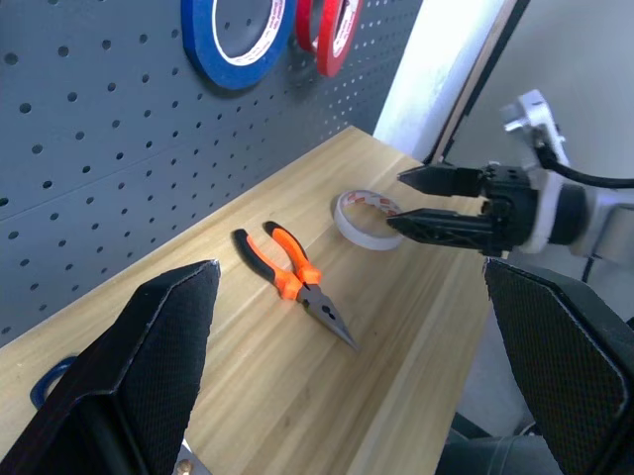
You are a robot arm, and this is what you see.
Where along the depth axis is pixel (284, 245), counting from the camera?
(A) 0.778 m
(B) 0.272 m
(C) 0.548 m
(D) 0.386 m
(D) 0.386 m
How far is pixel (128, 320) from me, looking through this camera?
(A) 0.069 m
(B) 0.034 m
(A) 0.069 m
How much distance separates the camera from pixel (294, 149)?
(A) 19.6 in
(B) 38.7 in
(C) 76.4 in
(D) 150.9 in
(A) 19.6 in
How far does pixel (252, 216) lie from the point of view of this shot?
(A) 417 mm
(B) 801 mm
(A) 417 mm
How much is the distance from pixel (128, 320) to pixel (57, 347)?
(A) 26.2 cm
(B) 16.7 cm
(A) 26.2 cm
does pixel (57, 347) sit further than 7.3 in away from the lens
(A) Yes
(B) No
(A) Yes
